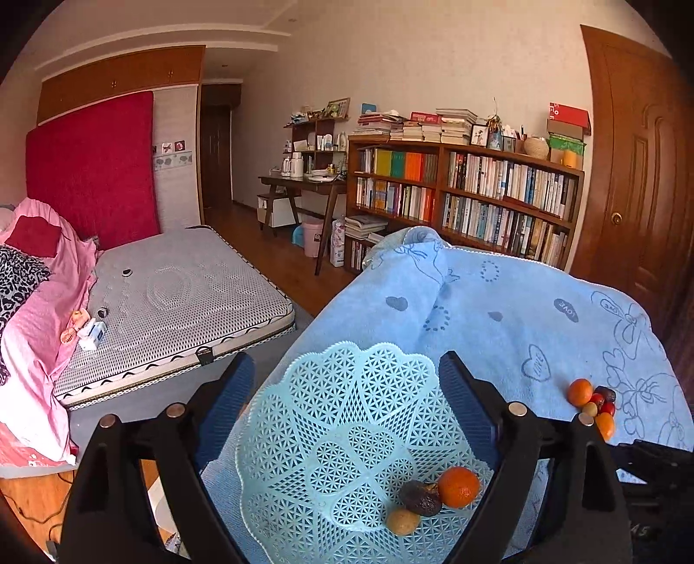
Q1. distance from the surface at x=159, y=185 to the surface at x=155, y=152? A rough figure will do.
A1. about 0.4 meters

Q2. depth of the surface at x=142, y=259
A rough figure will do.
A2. about 1.4 meters

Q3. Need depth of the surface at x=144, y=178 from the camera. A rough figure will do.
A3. about 2.2 meters

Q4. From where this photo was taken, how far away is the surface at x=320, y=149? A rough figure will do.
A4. about 2.3 meters

